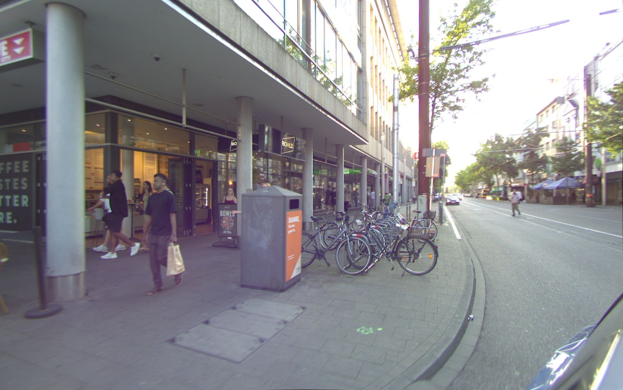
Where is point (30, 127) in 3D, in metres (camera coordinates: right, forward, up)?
(-10.42, 12.14, 2.32)

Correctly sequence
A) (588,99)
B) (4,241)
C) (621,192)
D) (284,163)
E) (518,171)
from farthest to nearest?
(518,171) > (621,192) > (588,99) > (284,163) > (4,241)

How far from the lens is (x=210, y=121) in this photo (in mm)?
11420

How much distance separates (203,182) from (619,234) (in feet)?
59.0

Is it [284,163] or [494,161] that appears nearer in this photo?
[284,163]

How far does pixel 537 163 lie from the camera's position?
51.3 meters

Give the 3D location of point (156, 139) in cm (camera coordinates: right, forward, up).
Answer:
(-699, 1491, 229)

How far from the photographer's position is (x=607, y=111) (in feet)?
86.9

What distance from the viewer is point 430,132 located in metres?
14.7

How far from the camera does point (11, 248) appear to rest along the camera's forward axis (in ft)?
12.7

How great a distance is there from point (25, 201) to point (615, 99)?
1954 inches

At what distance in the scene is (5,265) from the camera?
247 inches

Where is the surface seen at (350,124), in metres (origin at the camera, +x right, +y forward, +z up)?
(1.71, 12.73, 2.55)

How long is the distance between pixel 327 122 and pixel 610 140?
1087 inches

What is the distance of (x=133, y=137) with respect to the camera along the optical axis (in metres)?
12.2

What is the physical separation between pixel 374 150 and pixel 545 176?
45.7 meters

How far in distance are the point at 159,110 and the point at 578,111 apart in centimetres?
5743

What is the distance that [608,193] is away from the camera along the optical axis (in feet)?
128

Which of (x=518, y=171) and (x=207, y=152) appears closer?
(x=207, y=152)

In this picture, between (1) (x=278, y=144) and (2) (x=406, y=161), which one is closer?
(1) (x=278, y=144)

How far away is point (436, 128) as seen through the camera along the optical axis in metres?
17.3

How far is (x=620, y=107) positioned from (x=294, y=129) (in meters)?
27.8

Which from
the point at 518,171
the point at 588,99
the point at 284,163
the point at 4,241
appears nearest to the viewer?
the point at 4,241
